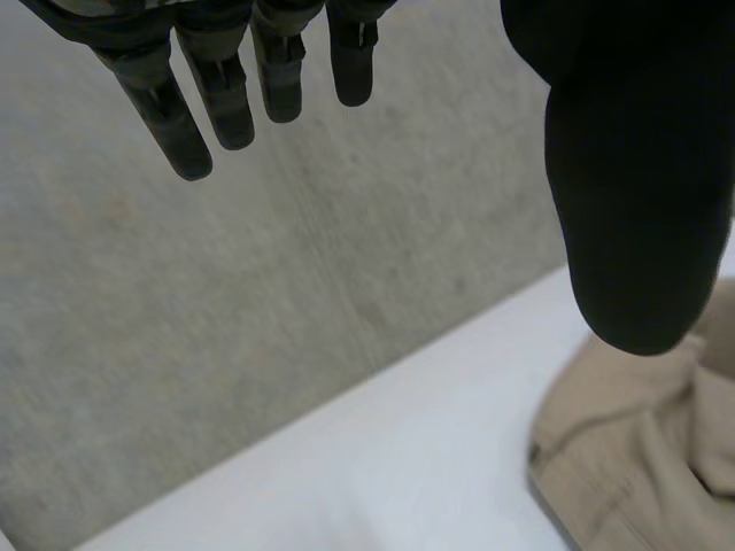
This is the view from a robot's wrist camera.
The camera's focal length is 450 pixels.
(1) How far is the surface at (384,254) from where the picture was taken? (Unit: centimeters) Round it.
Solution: 78 cm from the camera.
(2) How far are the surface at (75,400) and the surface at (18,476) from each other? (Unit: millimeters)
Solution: roughly 122 mm
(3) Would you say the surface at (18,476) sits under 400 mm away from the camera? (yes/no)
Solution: No.
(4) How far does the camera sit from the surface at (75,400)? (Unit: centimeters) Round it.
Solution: 63 cm from the camera.
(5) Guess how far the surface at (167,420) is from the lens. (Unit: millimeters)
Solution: I'd say 678 mm.
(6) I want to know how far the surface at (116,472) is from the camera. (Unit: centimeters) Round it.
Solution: About 66 cm from the camera.
